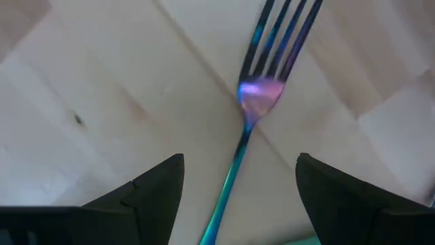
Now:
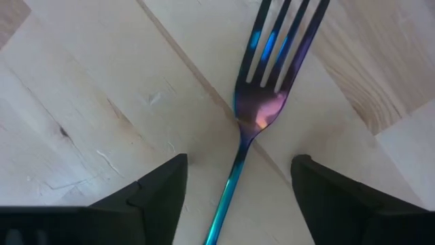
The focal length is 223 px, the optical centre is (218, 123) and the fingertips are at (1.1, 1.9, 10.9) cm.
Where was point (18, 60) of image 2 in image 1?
[36, 52]
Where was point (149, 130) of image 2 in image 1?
[161, 118]
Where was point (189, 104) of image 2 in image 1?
[198, 93]
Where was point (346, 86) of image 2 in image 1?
[333, 76]
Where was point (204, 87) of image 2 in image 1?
[212, 78]
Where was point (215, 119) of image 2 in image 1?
[221, 106]
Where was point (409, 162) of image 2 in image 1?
[384, 143]
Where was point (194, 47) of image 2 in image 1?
[205, 43]
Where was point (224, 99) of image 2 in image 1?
[229, 88]
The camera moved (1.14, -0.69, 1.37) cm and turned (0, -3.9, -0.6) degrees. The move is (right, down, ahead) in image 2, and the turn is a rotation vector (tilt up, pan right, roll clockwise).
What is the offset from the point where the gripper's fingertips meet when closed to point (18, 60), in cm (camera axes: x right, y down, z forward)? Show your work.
Same point in image 1: (36, 52)
Lens distortion: small
With the camera's turn undone = (36, 52) rotated by (0, 3.9, 0.6) degrees = (61, 54)
Shift in x = 61 − 18 = 43 px
Pixels from centre = 61 − 218 = -157 px
Depth = (focal length × move right − pixels from centre × move ahead) / shift = (223 × 1.14 − (-157) × 1.37) / 43 = (254.22 − (-215.09)) / 43 = 469.31 / 43 = 10.9 cm
Right of the camera ≈ -10.0 cm
Down from the camera ≈ -3.1 cm
From the fingertips = (right, down, depth) − fingertips = (-10.0, -3.1, 10.9) − (1.1, 1.9, 10.9) = (-11.1, -5.0, 0.0) cm
Between the fingers? no
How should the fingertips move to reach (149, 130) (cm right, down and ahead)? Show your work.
Same point in image 1: (161, 118)
Lens distortion: small
With the camera's turn undone = (161, 118) rotated by (0, 3.9, 0.6) degrees = (177, 118)
Shift in x = 177 − 149 = 28 px
Pixels from centre = 177 − 218 = -41 px
Depth = (focal length × move right − pixels from centre × move ahead) / shift = (223 × 1.14 − (-41) × 1.37) / 28 = (254.22 − (-56.17)) / 28 = 310.39 / 28 = 11.1 cm
Right of the camera = (x − centre x) × depth / focal length = (149 − 218) × 11.1 / 223 = -3.4 cm
Down from the camera = (y − centre y) × depth / focal length = (130 − 123) × 11.1 / 223 = 0.3 cm
From the fingertips = (right, down, depth) − fingertips = (-3.4, 0.3, 11.1) − (1.1, 1.9, 10.9) = (-4.5, -1.6, 0.2) cm
Between the fingers? maybe
